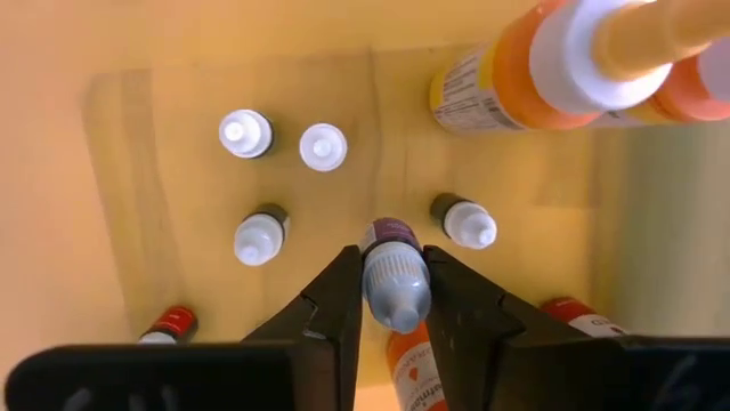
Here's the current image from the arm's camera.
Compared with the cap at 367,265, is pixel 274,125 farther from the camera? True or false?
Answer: true
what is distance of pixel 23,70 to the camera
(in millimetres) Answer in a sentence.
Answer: That's 154 mm.
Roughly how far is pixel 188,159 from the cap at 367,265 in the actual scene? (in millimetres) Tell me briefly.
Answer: About 113 mm apart.
